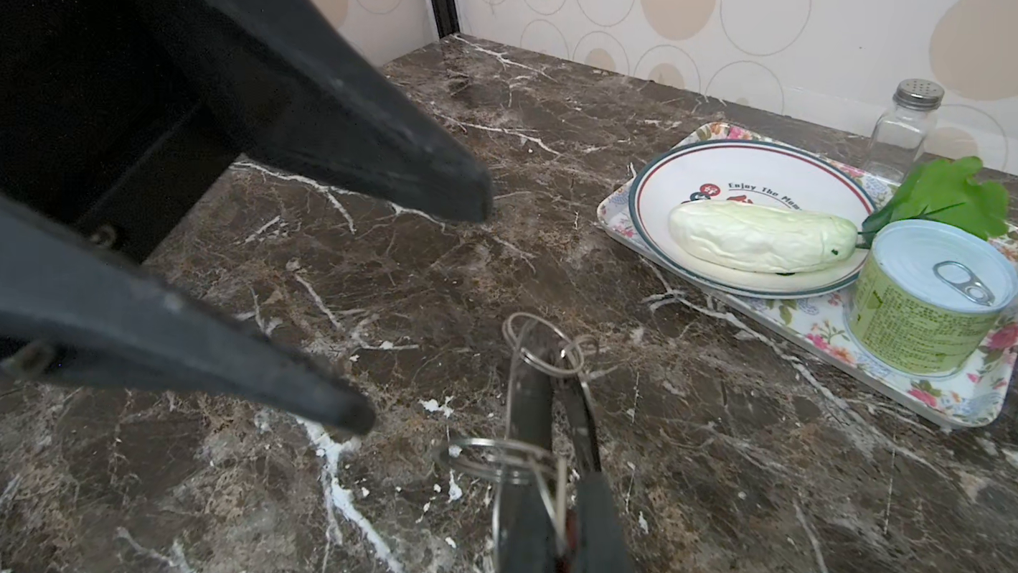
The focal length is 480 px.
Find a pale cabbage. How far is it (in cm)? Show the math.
Pixel: (757, 238)
Opposite edges: (757, 273), (767, 206)
Apparent size = sqrt((767 - 757)^2 + (273 - 206)^2) = 68 px
Physical size: about 4.7 cm
Distance = focal length * physical size / apparent size = 480 * 4.7 / 68 = 33.2 cm
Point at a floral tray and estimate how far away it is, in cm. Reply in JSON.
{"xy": [818, 339], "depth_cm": 33.1}
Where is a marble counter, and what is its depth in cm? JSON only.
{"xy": [772, 513], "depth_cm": 25.6}
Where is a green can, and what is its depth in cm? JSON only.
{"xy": [928, 306], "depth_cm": 27.5}
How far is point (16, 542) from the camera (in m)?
0.268
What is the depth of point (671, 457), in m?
0.281
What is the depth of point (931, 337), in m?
0.284
